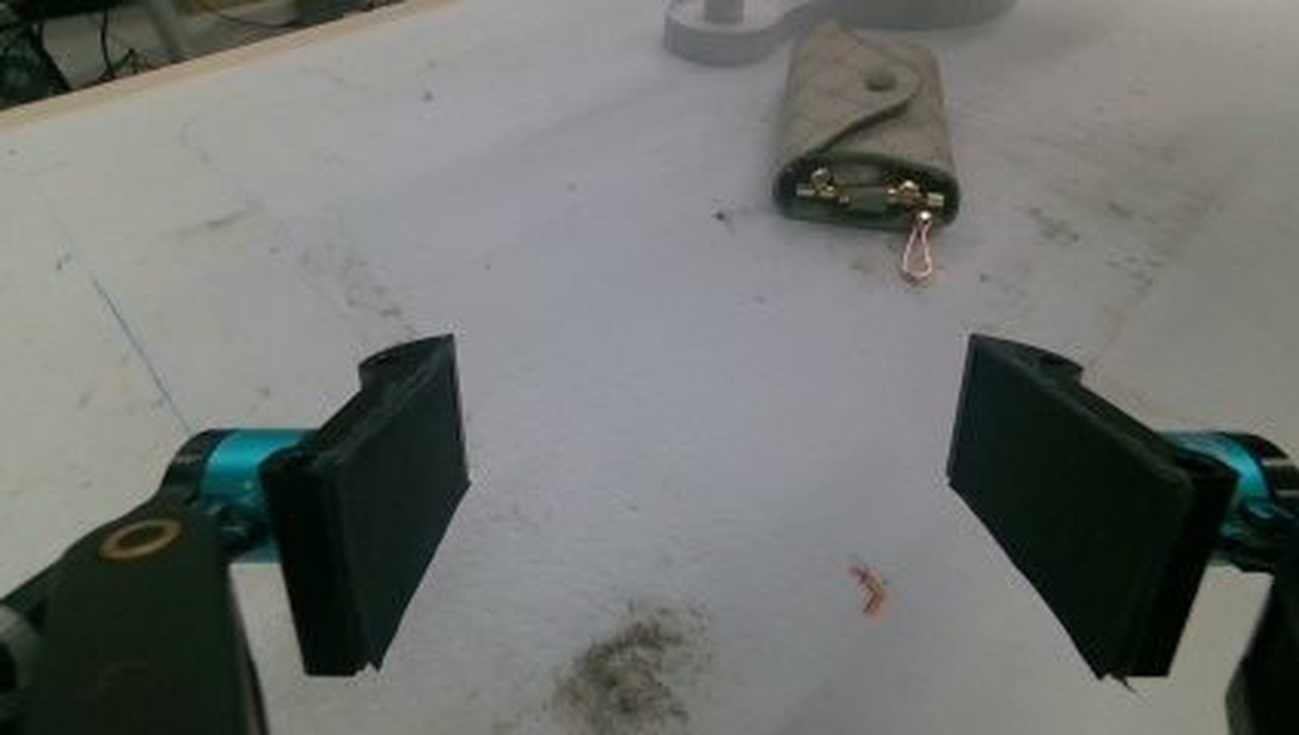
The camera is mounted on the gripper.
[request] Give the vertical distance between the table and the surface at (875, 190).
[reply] Its height is 16 millimeters.
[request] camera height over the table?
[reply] The camera is at 138 millimeters.
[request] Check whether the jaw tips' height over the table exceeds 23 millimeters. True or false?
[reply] true
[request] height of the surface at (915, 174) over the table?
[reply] Its height is 20 millimeters.
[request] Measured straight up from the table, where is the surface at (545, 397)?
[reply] It's 0 millimeters up.
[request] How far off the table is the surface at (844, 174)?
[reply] It's 18 millimeters up.
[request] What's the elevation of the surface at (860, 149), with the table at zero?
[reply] It's 26 millimeters up.
